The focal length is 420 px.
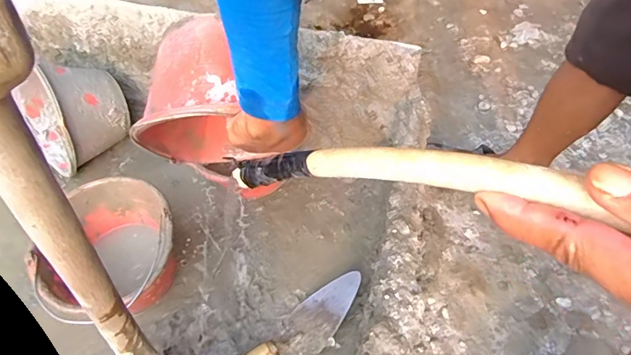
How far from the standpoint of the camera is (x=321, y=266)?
82.7 cm

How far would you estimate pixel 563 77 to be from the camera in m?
0.66

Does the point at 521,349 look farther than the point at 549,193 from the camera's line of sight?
Yes

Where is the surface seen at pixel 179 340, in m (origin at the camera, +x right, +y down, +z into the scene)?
(-0.238, 0.285, 0.735)

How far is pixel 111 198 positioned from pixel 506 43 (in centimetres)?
130.6

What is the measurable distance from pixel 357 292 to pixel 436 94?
72.0 centimetres

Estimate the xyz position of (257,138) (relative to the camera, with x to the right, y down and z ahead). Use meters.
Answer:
(-0.061, -0.040, 0.438)

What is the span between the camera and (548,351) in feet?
2.21

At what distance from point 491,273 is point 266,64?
1.992 ft

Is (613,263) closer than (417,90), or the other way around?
(613,263)

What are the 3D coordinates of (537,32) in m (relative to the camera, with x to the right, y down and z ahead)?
(0.781, -0.511, 1.483)

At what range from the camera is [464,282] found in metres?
0.75

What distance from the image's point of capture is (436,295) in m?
0.72

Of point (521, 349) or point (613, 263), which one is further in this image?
point (521, 349)

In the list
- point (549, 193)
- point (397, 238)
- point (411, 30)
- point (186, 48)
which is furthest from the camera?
point (411, 30)

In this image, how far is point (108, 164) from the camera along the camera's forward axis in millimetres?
1003

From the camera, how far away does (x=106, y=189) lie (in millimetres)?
796

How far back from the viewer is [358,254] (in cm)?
83.1

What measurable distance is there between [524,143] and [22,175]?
31.09 inches

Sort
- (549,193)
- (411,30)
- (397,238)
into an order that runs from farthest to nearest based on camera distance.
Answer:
(411,30) > (397,238) > (549,193)

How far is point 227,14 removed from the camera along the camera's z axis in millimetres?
324

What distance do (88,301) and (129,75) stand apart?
2.511ft

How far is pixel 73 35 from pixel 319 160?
0.97 m
